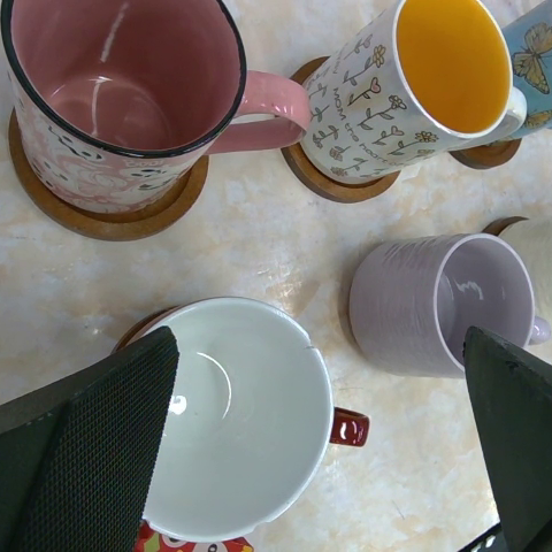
Would you say the red cup at <232, 431> is less than 7.6 centimeters from the gripper's fingertips? (yes/no)
Don't guess: give absent if it isn't shown.

No

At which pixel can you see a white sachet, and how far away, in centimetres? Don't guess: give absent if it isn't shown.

absent

